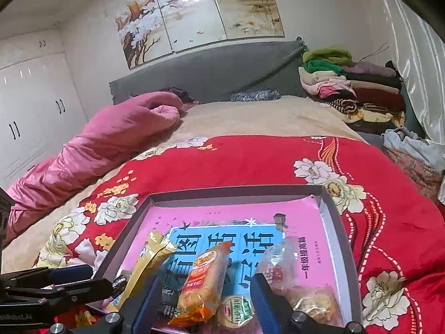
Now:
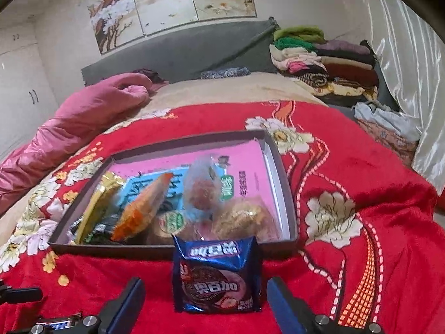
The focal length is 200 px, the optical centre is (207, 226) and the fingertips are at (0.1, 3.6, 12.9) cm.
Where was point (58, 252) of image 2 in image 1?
[95, 313]
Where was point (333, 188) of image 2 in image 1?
[391, 267]
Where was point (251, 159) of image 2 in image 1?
[309, 221]
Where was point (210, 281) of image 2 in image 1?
out of view
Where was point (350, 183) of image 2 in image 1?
[404, 257]
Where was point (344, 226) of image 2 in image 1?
[392, 300]
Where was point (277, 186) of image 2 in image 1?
[338, 262]
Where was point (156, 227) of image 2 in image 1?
[220, 315]
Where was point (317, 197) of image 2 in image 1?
[375, 276]
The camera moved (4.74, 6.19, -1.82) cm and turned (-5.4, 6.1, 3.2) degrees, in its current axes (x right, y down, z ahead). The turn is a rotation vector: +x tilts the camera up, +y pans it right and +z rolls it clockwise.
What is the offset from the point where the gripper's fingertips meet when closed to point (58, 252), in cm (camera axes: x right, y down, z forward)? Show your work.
Match in image 1: (95, 313)
Lens distortion: too large to triangulate
Depth by eye ≈ 21.1 cm
Right of the camera ≈ -20.0 cm
Down from the camera ≈ 3.4 cm
From the fingertips = (right, down, depth) − fingertips = (-20.0, 3.4, 21.1) − (0.1, 3.6, 12.9) = (-20.1, -0.2, 8.2) cm
Would closing now pinch that exact spot? no
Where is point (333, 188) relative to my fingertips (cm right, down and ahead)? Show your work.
Match in image 1: (391, 267)
Lens distortion: too large to triangulate
Depth by eye ≈ 19.0 cm
Right of the camera ≈ 14.2 cm
Down from the camera ≈ -4.3 cm
From the fingertips = (right, down, depth) − fingertips = (14.2, -4.3, 19.0) − (0.1, 3.6, 12.9) = (14.1, -7.9, 6.1) cm
Would closing now pinch that exact spot? no
